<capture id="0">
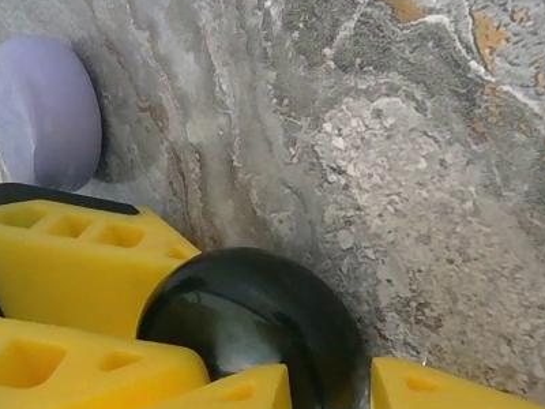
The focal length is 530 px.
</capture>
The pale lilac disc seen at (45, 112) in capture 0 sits fifteen centimetres from the camera.
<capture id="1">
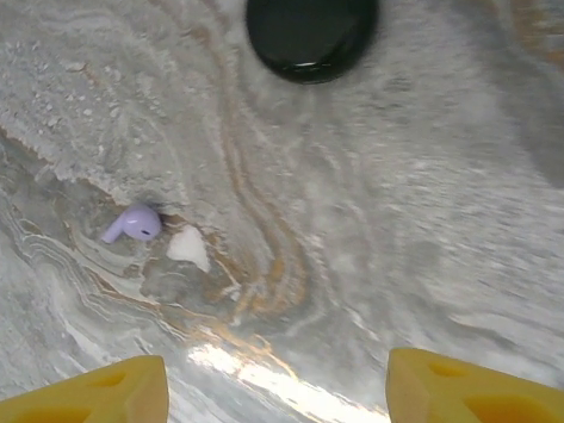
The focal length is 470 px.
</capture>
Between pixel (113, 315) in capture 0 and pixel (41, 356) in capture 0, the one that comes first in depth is pixel (41, 356) in capture 0.
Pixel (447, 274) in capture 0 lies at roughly nine centimetres from the camera.
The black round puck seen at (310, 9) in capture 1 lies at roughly sixteen centimetres from the camera.
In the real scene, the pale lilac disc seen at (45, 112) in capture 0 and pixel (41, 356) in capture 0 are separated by eight centimetres, point to point.
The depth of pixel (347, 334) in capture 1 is eighteen centimetres.
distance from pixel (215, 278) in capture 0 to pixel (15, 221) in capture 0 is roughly six centimetres
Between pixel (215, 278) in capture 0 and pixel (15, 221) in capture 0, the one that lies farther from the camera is pixel (15, 221) in capture 0.
